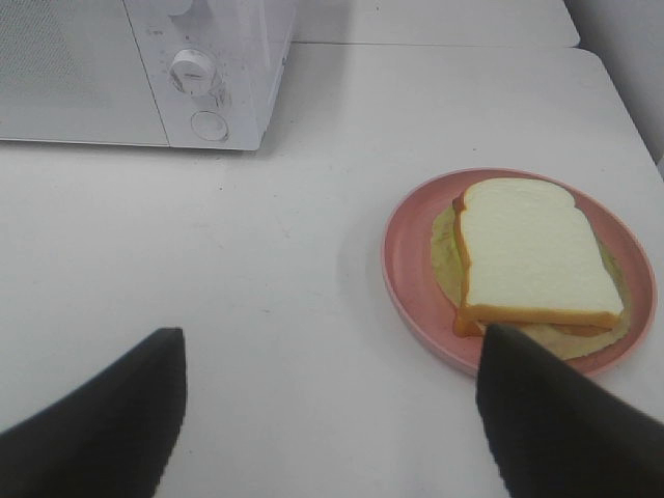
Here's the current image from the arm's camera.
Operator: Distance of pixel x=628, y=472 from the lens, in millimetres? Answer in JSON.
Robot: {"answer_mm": 66}
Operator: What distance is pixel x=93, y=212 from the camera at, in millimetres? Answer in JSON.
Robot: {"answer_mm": 496}
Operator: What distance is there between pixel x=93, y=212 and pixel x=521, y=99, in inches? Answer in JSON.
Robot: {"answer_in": 18.9}
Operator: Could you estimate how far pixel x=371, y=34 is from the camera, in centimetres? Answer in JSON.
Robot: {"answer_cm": 71.4}
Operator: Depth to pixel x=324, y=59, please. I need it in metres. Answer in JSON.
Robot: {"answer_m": 0.673}
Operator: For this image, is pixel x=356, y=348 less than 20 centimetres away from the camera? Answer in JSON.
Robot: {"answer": false}
